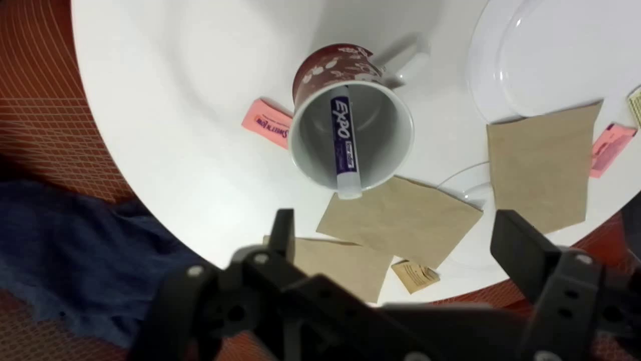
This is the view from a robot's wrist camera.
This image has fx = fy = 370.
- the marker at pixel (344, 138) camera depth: 11.7 inches
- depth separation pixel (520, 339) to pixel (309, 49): 9.8 inches
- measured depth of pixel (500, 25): 12.6 inches
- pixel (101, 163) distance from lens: 27.0 inches
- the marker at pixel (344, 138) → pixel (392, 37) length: 4.0 inches
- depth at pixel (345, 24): 12.3 inches
